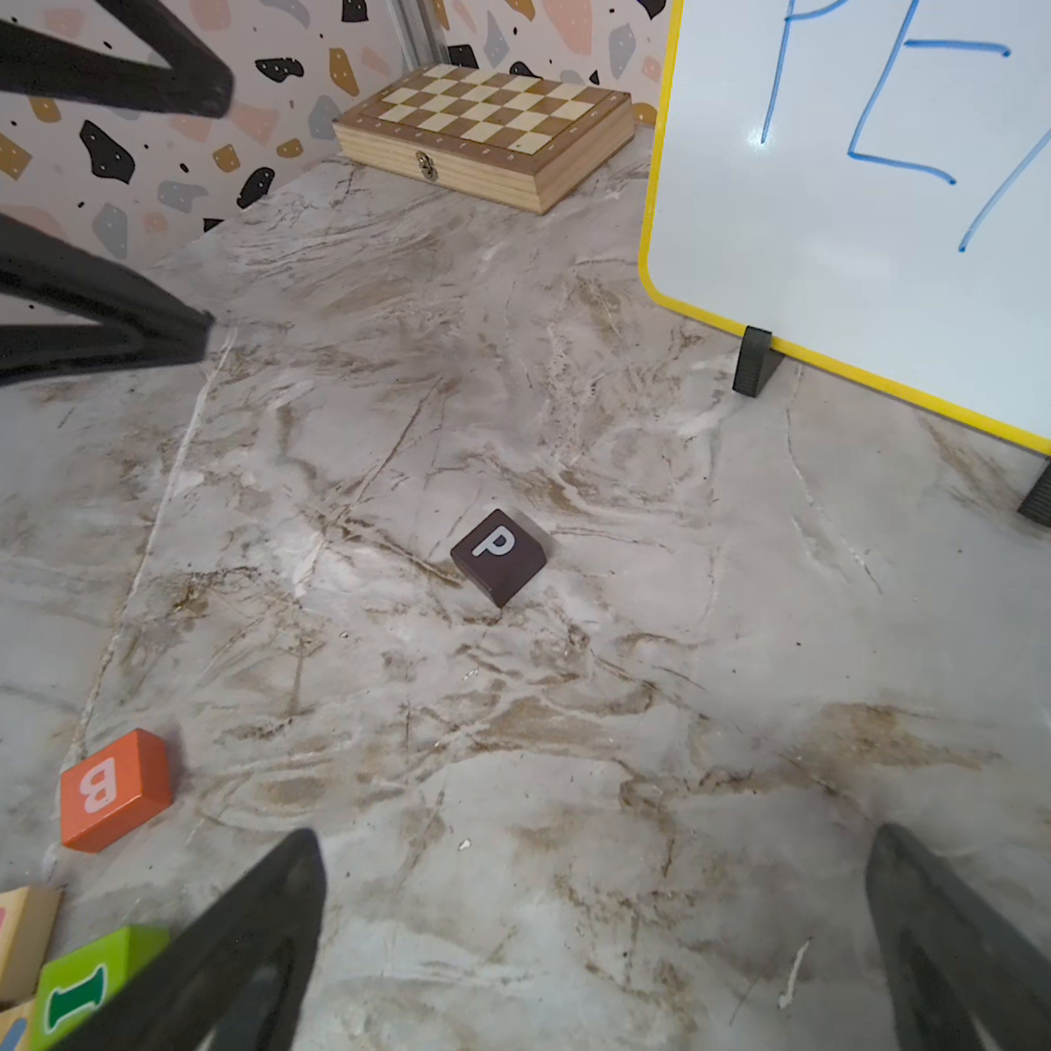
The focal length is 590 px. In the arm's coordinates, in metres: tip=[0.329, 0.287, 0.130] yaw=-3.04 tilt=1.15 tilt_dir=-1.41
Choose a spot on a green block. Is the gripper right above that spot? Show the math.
Green block: at (81, 979)
Going straight down, the gripper lands at: (651, 942)
Offset right in the picture ≈ -0.176 m
Offset up in the picture ≈ -0.010 m
Picture right, in the arm's axes = (cos(yaw), sin(yaw)) = (cos(-3.04), sin(-3.04)) = (-0.995, -0.101)
Picture up, in the arm's axes = (-sin(yaw), cos(yaw)) = (0.101, -0.995)
Move = offset right × picture right + offset up × picture up = -0.176 × (-0.995, -0.101) + (-0.010) × (0.101, -0.995) = (0.174, 0.028) m
Goal = tip + move = (0.329, 0.287) + (0.174, 0.028) = (0.503, 0.315) m
Length of the move = √(0.174² + 0.028²) = 0.176 m
Lined up (within 0.02 m)? 0.176 ≥ 0.02, so no
